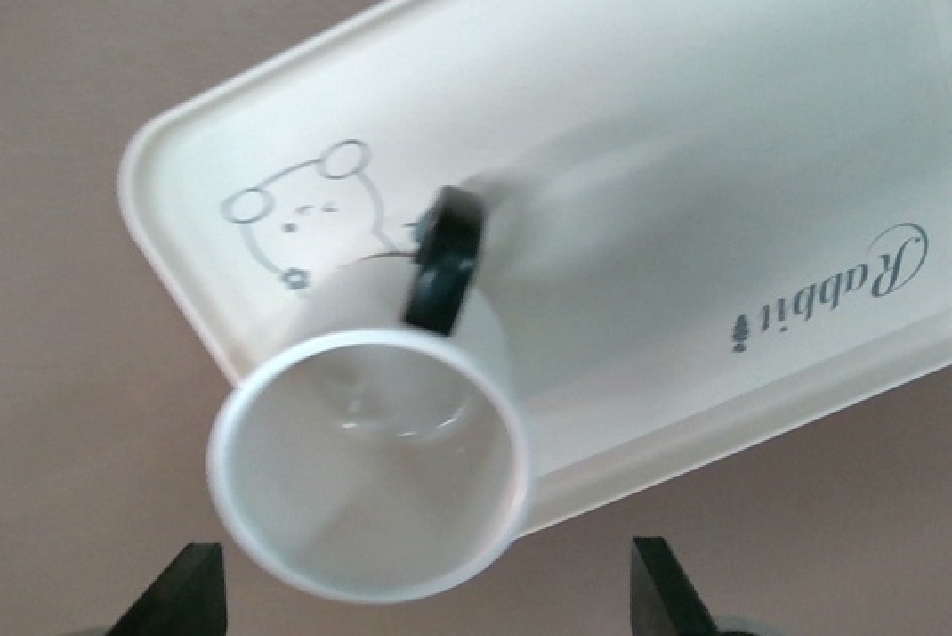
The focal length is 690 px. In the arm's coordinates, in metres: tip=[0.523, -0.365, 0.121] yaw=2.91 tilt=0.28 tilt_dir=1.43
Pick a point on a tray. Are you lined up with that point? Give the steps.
Tray: pixel (712, 91)
Spot straight below the gripper: (441, 335)
Error right in the image ~ 0.102 m
Error up in the image ~ 0.094 m
Image right, in the arm's axes = (cos(yaw), sin(yaw)) = (cos(2.91), sin(2.91)) = (-0.973, 0.230)
Image up, in the arm's axes = (-sin(yaw), cos(yaw)) = (-0.230, -0.973)
Move = error right * image right + error up * image up = 0.102 * (-0.973, 0.230) + 0.094 * (-0.230, -0.973) = (-0.121, -0.068) m
Target = tip + move = (0.523, -0.365) + (-0.121, -0.068) = (0.402, -0.433) m
Distance to move = sqrt((-0.121)**2 + (-0.068)**2) = 0.139 m
Lined up (within 0.02 m)? 0.139 >= 0.02, so no
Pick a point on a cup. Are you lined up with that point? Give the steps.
Cup: pixel (372, 469)
Spot straight below the gripper: (441, 335)
Error right in the image ~ -0.028 m
Error up in the image ~ -0.047 m
Image right, in the arm's axes = (cos(yaw), sin(yaw)) = (cos(2.91), sin(2.91)) = (-0.973, 0.230)
Image up, in the arm's axes = (-sin(yaw), cos(yaw)) = (-0.230, -0.973)
Move = error right * image right + error up * image up = -0.028 * (-0.973, 0.230) + (-0.047) * (-0.230, -0.973) = (0.038, 0.039) m
Target = tip + move = (0.523, -0.365) + (0.038, 0.039) = (0.561, -0.326) m
Distance to move = sqrt(0.038**2 + 0.039**2) = 0.054 m
Lined up (within 0.02 m)? 0.054 >= 0.02, so no
